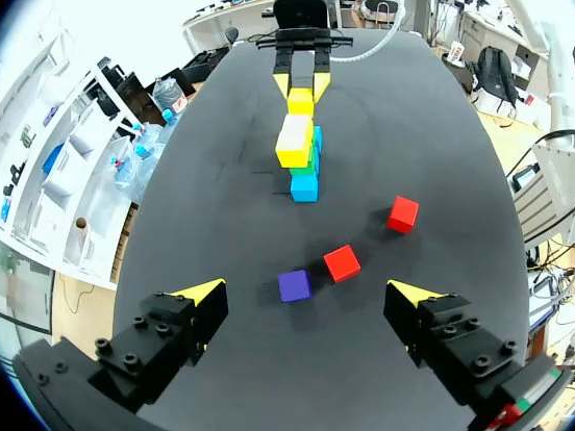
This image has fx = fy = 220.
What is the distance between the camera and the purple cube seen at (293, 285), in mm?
220 mm.
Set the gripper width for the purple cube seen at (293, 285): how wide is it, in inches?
1.3 in.
